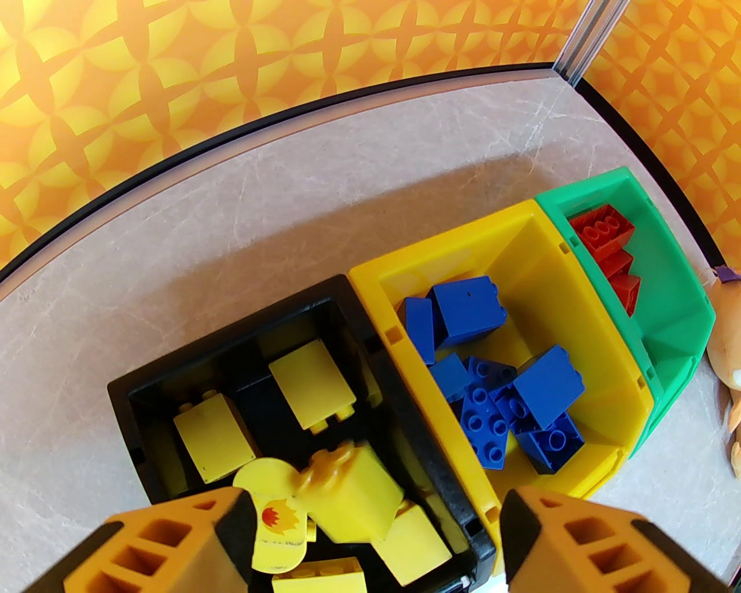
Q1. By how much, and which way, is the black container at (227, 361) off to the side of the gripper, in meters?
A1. left by 0.054 meters

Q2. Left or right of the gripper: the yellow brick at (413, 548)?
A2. right

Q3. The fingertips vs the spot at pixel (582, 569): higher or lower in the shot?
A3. higher

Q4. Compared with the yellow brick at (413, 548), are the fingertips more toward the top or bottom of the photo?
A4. top

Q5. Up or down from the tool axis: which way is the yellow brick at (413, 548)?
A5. down

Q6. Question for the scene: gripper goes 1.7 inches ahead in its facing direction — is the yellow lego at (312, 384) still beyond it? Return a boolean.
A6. true

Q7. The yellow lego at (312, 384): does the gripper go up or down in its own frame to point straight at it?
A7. down

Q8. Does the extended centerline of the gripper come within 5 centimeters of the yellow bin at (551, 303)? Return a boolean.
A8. false

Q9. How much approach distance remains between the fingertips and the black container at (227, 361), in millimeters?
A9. ~77 millimeters

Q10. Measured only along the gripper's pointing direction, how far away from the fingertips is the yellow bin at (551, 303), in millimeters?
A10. ~126 millimeters

